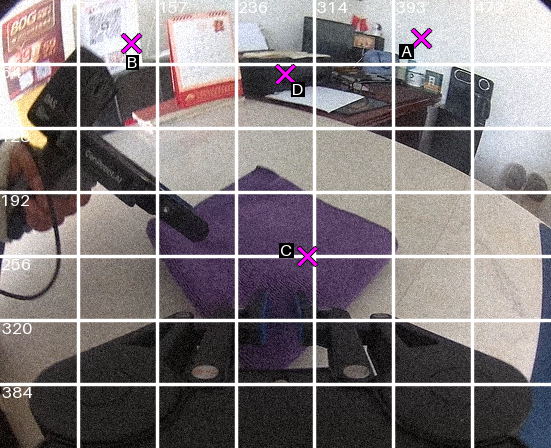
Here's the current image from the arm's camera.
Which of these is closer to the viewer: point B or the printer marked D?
Point B
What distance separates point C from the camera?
18.6cm
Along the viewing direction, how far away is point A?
105.6cm
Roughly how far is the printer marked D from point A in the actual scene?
117.8cm
